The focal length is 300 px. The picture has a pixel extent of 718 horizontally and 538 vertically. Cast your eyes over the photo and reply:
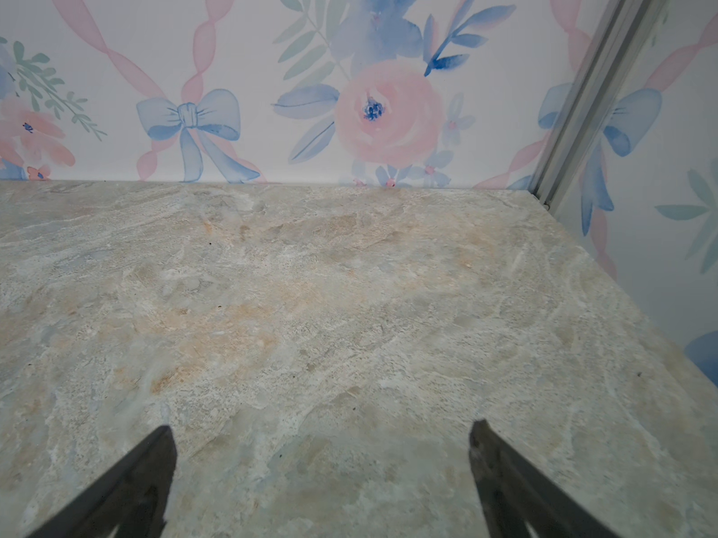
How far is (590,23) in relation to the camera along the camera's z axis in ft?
1.24

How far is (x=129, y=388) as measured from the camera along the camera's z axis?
7.64 inches

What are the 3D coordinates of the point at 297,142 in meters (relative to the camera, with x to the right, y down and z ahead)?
(-0.092, -0.173, 0.433)

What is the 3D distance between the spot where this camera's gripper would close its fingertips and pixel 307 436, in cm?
10.6

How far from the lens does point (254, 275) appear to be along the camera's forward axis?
0.29 meters

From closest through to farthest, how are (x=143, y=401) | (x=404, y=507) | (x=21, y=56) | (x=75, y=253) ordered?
(x=404, y=507), (x=143, y=401), (x=75, y=253), (x=21, y=56)

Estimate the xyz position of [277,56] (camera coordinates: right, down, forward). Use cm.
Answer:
(-10.5, -25.1, 37.1)

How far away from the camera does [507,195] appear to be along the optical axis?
444 millimetres

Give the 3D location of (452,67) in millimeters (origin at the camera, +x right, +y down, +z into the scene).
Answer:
(115, -237, 393)

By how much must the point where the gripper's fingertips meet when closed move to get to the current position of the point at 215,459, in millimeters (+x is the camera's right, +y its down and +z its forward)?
(-75, 55, 76)

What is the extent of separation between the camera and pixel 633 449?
205 millimetres

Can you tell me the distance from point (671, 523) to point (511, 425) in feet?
0.26

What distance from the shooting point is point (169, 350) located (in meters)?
0.22

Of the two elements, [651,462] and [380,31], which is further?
[380,31]

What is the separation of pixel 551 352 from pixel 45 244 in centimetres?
50.2

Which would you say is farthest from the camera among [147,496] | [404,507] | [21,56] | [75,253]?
[21,56]

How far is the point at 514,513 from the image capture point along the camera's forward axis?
8.5 cm

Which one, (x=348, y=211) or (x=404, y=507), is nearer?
(x=404, y=507)

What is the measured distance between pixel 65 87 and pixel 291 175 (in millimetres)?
317

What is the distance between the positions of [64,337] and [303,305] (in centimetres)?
19.2

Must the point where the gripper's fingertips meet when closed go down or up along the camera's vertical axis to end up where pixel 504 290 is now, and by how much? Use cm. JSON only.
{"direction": "up", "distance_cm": 3.2}

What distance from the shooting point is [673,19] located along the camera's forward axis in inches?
13.20

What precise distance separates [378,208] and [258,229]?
0.15 meters

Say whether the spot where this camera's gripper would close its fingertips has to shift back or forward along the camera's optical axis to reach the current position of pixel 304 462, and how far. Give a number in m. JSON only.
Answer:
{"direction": "forward", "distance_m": 0.081}

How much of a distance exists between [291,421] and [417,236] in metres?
0.23

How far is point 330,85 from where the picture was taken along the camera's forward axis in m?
0.40

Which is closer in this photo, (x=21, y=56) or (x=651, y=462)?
(x=651, y=462)
